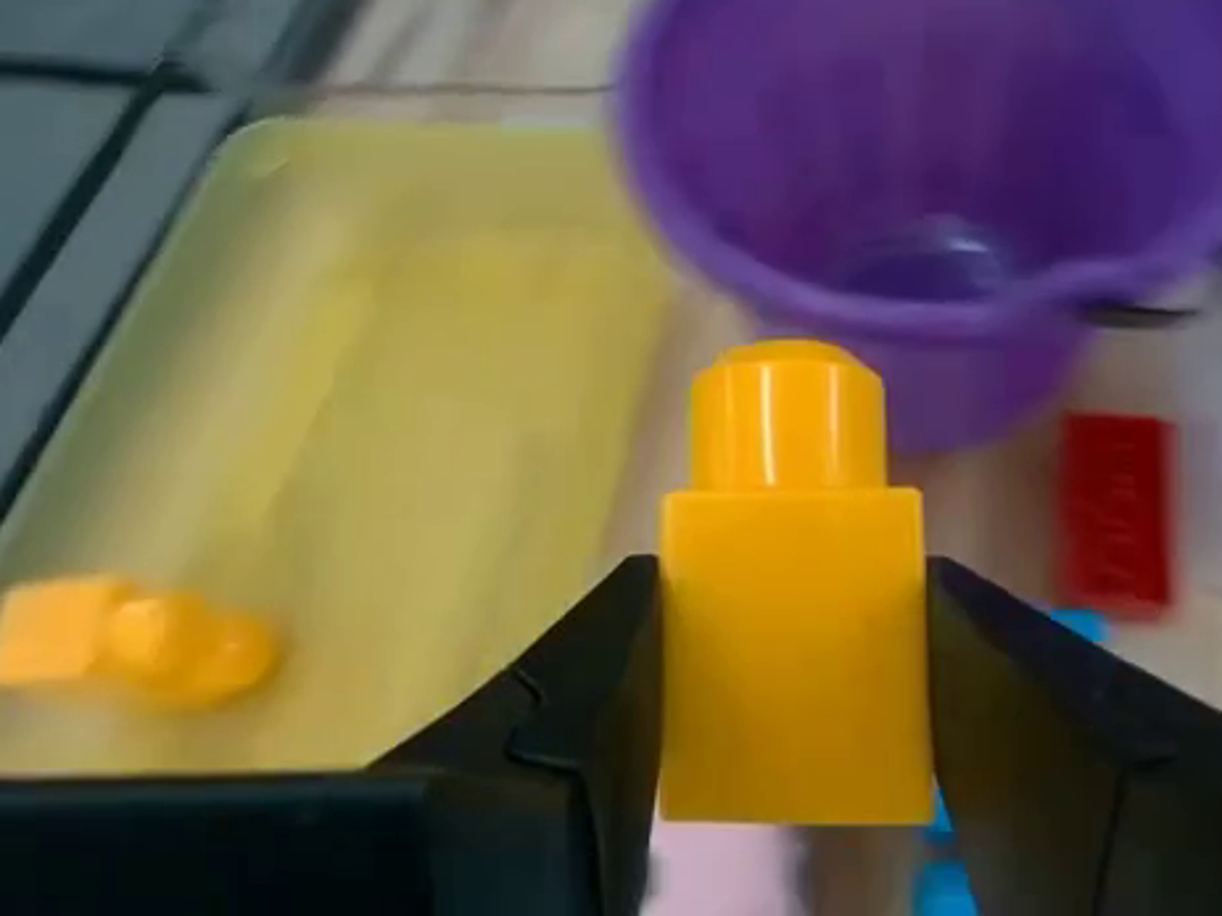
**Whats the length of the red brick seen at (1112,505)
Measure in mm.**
66 mm.

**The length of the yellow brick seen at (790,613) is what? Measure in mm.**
57 mm.

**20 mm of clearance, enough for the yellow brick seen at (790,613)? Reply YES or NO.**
NO.

